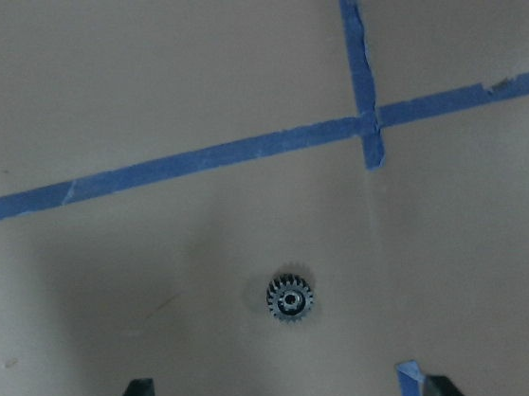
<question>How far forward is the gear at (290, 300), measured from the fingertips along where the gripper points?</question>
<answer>In the pointing direction, the distance still to close between the jaws and the gear at (290, 300) is 2.2 inches.</answer>
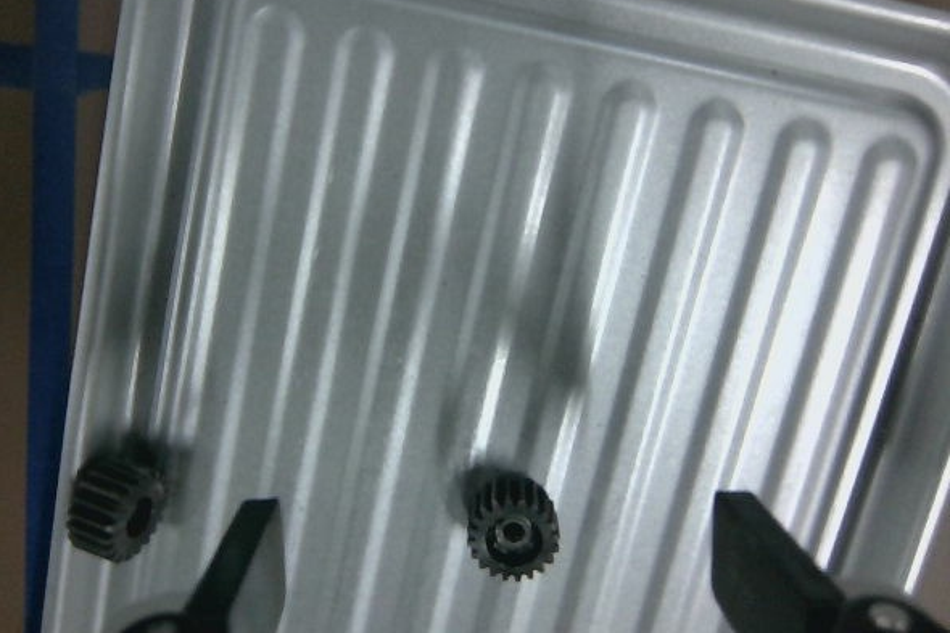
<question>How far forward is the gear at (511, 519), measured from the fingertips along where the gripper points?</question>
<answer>In the pointing direction, the distance still to close between the jaws and the gear at (511, 519) is 0.6 inches.</answer>
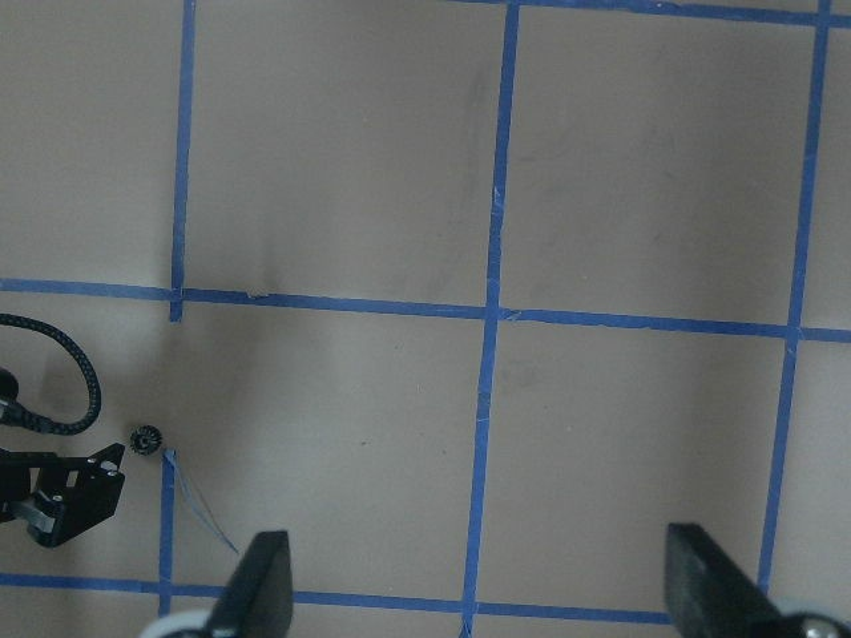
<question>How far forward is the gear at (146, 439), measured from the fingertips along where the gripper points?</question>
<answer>In the pointing direction, the distance still to close between the jaws and the gear at (146, 439) is 12.6 inches.</answer>
